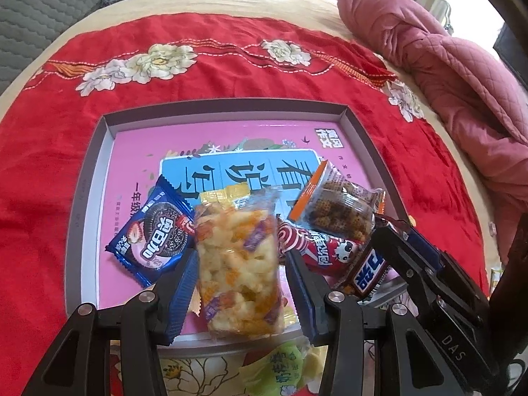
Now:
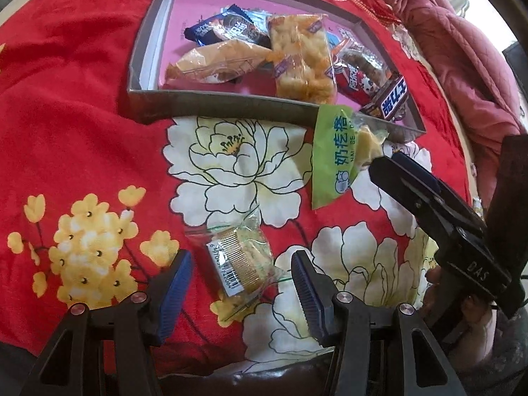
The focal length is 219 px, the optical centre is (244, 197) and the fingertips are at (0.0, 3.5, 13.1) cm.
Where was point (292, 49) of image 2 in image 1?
[223, 282]
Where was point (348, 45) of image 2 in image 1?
[323, 180]
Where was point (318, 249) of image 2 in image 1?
out of view
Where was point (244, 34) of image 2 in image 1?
[168, 243]
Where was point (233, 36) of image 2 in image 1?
[155, 253]
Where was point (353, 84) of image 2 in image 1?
[324, 260]
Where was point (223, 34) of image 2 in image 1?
[143, 253]
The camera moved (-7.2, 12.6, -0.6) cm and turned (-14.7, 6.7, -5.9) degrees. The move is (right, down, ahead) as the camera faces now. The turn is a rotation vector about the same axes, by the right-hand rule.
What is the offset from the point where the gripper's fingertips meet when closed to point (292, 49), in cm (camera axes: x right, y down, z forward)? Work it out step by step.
In image 1: (223, 282)
Lens distortion: too large to triangulate
Depth ≈ 13.4 cm
Right of the camera ≈ 3.6 cm
Down from the camera ≈ -11.1 cm
From the fingertips = (right, down, depth) - fingertips = (3.6, -11.1, 13.4) - (0.0, 3.5, 13.1) = (3.6, -14.6, 0.3) cm
Would the fingertips close on that exact spot? no
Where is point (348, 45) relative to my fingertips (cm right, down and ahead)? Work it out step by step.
In image 1: (323, 180)
Lens distortion: too large to triangulate
Depth ≈ 19.6 cm
Right of the camera ≈ 12.6 cm
Down from the camera ≈ -18.5 cm
From the fingertips = (right, down, depth) - fingertips = (12.6, -18.5, 19.6) - (0.0, 3.5, 13.1) = (12.6, -22.0, 6.5) cm
Would the fingertips close on that exact spot? no
